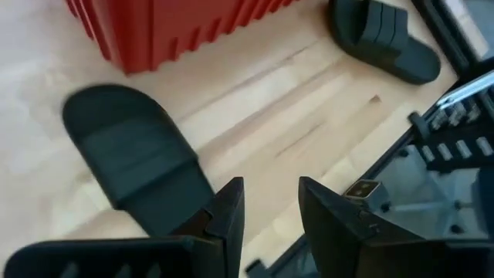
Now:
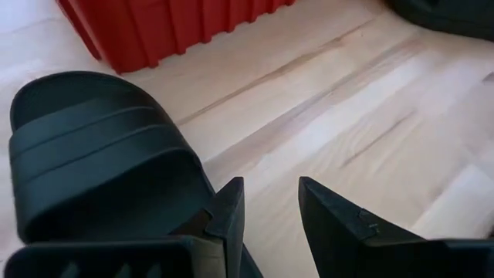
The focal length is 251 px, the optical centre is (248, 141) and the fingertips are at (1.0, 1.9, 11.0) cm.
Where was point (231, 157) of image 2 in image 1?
[209, 150]
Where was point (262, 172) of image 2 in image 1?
[228, 160]
